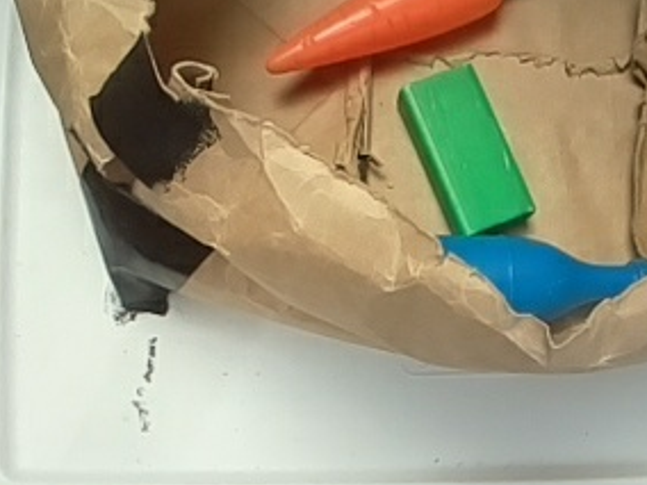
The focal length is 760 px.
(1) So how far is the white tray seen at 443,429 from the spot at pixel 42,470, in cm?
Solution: 15.3 cm
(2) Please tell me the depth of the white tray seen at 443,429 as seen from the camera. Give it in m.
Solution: 0.273 m
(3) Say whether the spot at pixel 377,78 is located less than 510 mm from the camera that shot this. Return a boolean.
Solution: true
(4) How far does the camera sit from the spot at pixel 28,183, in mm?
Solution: 303 mm
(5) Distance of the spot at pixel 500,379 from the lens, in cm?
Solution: 27.6 cm
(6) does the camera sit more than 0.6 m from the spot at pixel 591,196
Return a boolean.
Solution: false
